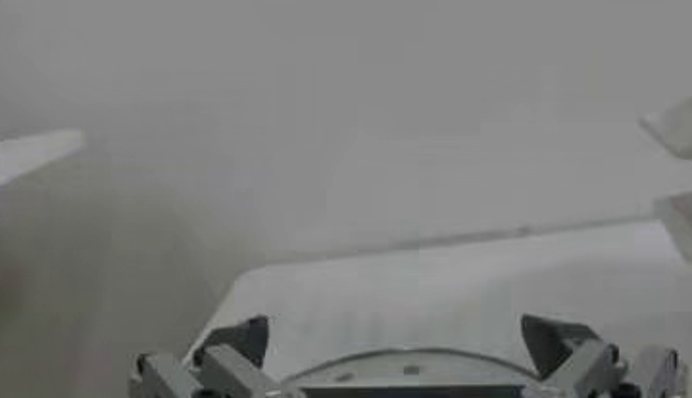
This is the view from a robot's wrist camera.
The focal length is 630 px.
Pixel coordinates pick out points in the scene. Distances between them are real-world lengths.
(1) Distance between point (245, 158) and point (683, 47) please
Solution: 48.6 centimetres
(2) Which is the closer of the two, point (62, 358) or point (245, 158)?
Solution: Point (245, 158)
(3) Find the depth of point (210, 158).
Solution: 74.1 centimetres
